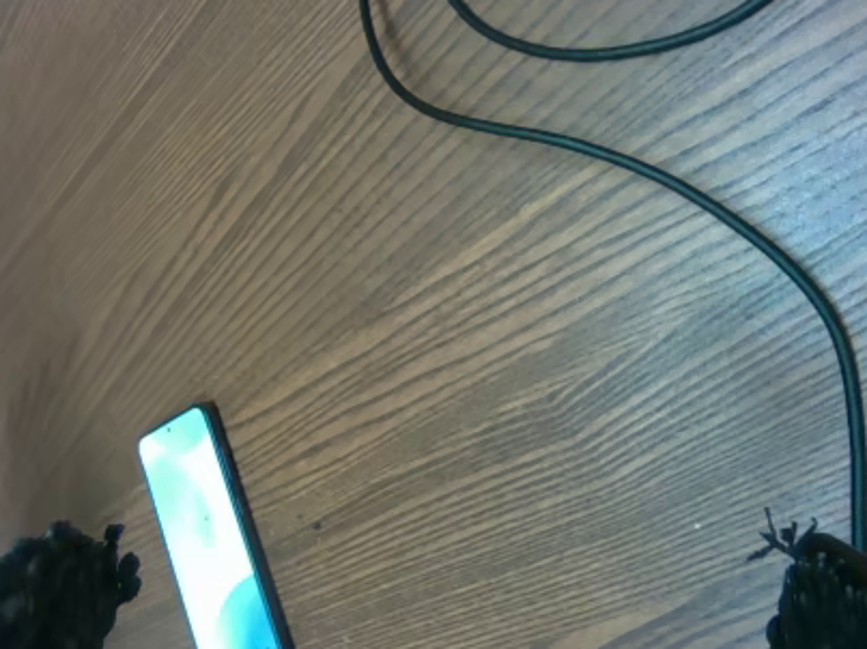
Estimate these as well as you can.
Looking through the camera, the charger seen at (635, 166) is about 10 inches away.
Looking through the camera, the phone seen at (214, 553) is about 16 inches away.
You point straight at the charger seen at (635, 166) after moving 3 inches to the right and 0 inches up.
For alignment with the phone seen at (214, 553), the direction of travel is left.
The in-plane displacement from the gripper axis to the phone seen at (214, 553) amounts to 5 inches to the left and 9 inches down.
